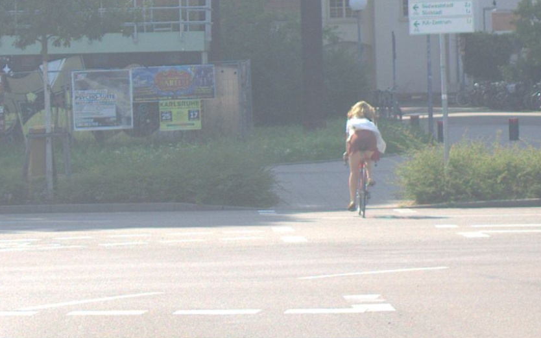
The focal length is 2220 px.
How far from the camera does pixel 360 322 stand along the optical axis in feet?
44.1

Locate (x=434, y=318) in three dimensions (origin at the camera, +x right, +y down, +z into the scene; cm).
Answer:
(101, 92, 1383)

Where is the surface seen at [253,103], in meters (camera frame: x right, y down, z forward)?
(-0.34, -1.36, 46.46)

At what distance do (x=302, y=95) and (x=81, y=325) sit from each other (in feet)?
138

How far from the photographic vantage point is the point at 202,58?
4597cm

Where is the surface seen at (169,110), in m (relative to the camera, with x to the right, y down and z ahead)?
(-2.09, -1.20, 45.95)

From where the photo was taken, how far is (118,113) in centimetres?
4489

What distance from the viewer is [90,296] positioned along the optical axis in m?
16.2

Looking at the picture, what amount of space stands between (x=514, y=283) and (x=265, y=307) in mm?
2344

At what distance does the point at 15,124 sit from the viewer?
148ft

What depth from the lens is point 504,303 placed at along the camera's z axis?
1462cm

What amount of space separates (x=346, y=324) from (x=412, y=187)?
77.1 ft

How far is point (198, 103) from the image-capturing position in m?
45.1

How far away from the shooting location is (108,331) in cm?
1335

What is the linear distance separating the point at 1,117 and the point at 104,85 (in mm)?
2254

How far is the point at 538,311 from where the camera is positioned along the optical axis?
14012 millimetres
